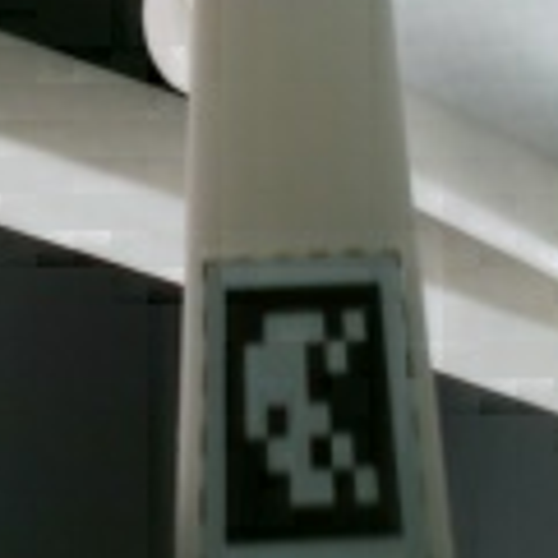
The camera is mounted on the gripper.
How far from pixel <76, 292> is pixel <94, 546>, in cm? No need to be exact. Leave out the unit.
Answer:
9
How far back from the lens is pixel <481, 486>, in cm? No need to be exact. Leave out the unit.
Answer:
31
Camera distance of pixel <477, 232>, in cm? No need to be exact. Leave out the unit.
Answer:
23
Say the depth of pixel <34, 343>. Use cm. No need to be exact. Leave out the unit.
Answer:
29
